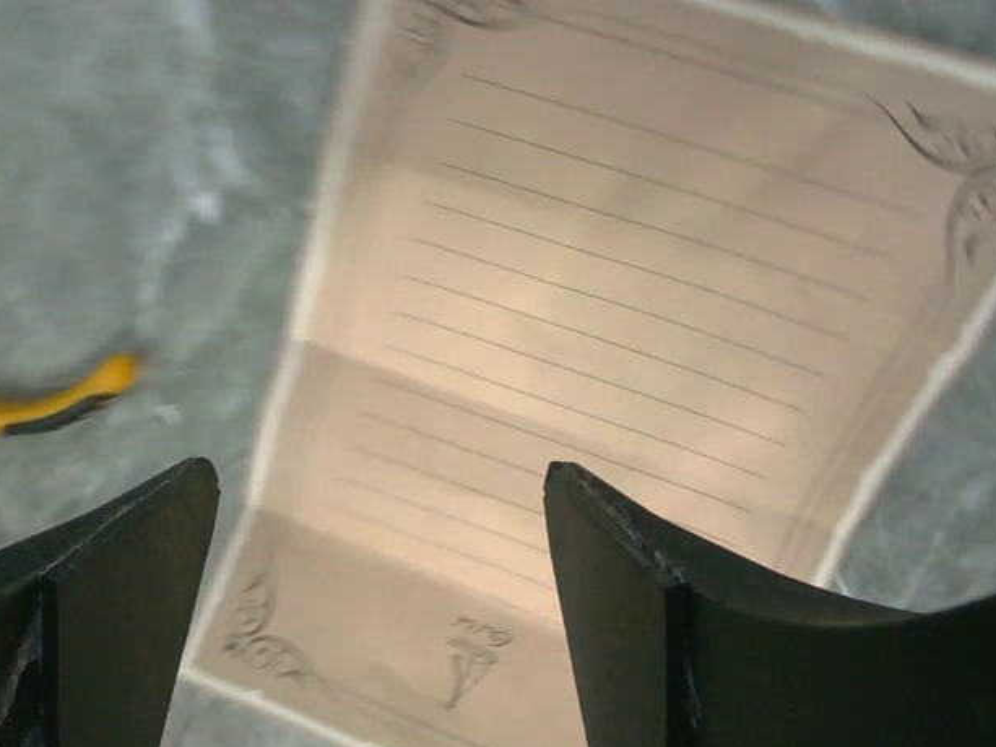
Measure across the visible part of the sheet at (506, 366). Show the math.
Actual size ~ 18.9 cm
Opposite edges: (295, 310), (886, 468)
Size in pixels = sqrt((886 - 295)**2 + (468 - 310)**2) = 612 px
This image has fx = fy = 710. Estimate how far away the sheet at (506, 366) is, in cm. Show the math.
Distance from the camera = focal length * actual size / size in pixels = 710 * 18.9 / 612 = 21.9 cm
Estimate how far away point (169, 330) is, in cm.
24.1
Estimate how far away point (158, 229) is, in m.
0.231
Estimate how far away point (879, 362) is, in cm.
20.3
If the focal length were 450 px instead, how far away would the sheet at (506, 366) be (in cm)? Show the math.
Distance from the camera = focal length * actual size / size in pixels = 450 * 18.9 / 612 = 13.9 cm
